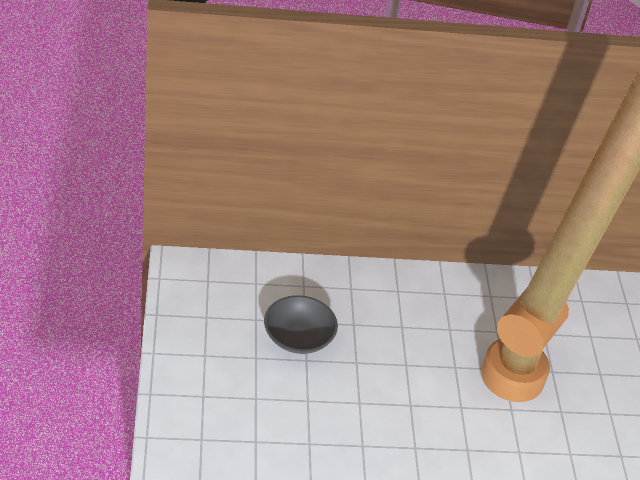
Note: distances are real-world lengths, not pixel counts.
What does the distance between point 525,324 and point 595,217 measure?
0.576ft

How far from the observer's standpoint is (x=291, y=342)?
56.57 inches

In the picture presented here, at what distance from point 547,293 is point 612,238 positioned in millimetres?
286

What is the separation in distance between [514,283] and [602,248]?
0.404ft

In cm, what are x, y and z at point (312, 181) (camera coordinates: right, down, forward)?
(-0.9, -7.1, 146.3)

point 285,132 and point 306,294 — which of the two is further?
point 306,294

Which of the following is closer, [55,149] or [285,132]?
[285,132]

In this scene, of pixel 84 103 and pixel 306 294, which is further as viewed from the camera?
pixel 84 103

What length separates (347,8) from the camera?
11.581 feet

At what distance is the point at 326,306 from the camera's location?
4.778ft

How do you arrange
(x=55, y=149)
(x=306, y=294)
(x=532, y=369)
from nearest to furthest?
(x=532, y=369) → (x=306, y=294) → (x=55, y=149)

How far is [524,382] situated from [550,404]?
0.053 metres

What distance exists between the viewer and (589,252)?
1253 millimetres

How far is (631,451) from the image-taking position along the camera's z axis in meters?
1.386

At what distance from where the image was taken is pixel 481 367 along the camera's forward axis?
56.81 inches

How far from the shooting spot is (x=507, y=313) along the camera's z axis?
134.7 centimetres

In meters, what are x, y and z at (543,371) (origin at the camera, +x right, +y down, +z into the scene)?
(0.260, 0.153, 1.409)

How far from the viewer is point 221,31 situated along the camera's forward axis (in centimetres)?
130.4

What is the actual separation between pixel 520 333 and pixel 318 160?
31.4 centimetres

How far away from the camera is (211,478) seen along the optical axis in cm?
129.4

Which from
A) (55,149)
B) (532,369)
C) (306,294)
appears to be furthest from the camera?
(55,149)

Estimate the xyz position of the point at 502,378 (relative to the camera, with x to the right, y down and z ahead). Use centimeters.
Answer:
(21.0, 16.0, 139.7)

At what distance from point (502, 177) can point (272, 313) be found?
12.72 inches
